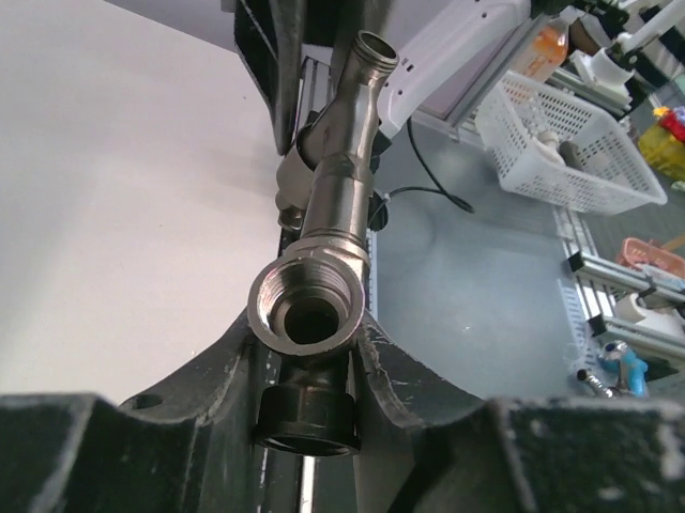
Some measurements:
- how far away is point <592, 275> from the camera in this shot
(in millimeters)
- about 801 mm
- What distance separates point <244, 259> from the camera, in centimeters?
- about 53.1 cm
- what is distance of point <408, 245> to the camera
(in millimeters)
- about 662 mm
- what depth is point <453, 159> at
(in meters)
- about 0.835 m
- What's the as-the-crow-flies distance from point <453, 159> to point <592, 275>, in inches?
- about 12.0 in
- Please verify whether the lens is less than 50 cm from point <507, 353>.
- no
